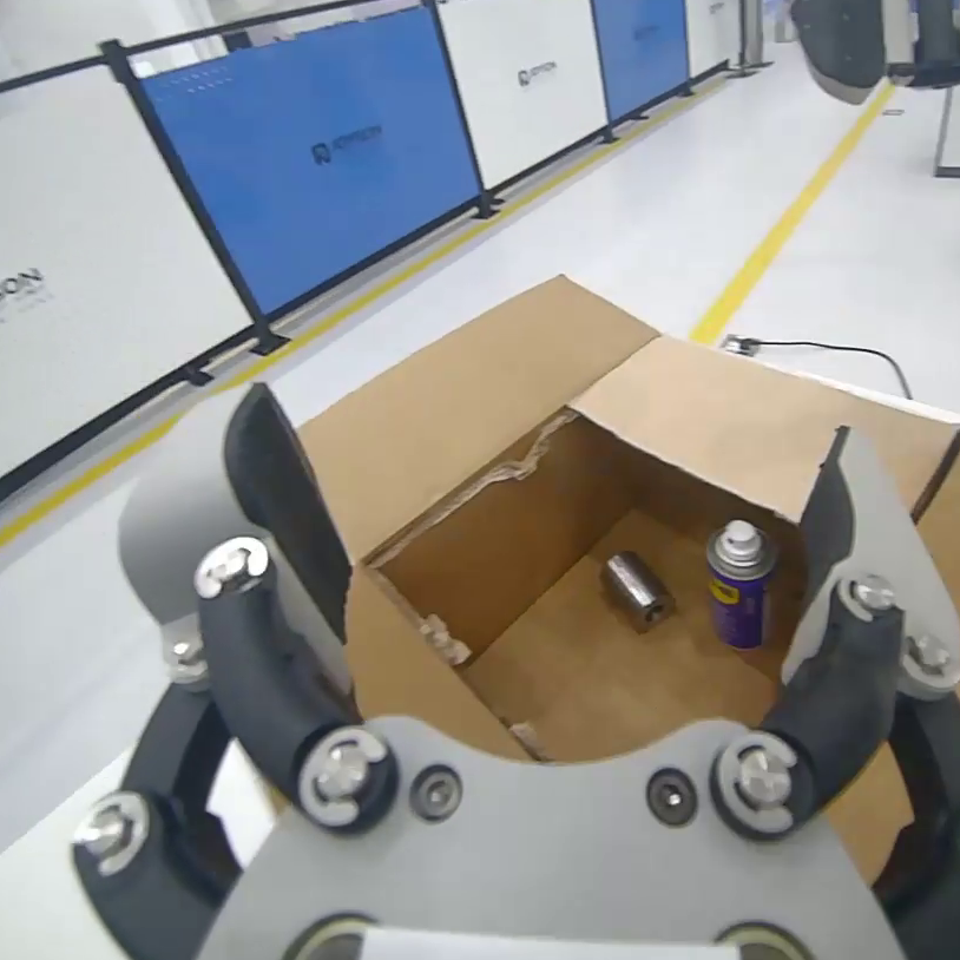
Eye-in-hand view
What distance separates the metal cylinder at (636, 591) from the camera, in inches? The depth is 17.1 in.
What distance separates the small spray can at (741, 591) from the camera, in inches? The depth is 14.1 in.
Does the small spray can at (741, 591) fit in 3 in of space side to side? Yes
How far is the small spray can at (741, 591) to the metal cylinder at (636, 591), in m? The distance is about 0.096 m.
